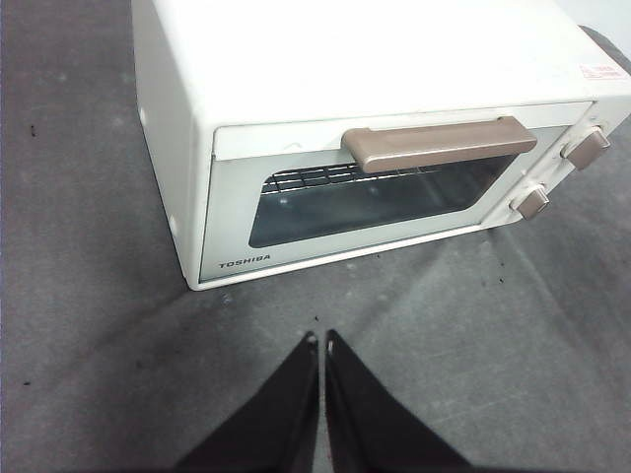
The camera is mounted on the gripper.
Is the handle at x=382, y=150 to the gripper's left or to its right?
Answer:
right
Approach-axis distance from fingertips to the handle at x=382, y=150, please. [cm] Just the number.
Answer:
13.1
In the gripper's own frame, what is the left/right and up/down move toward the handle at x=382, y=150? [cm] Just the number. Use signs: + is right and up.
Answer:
3.2, 3.1
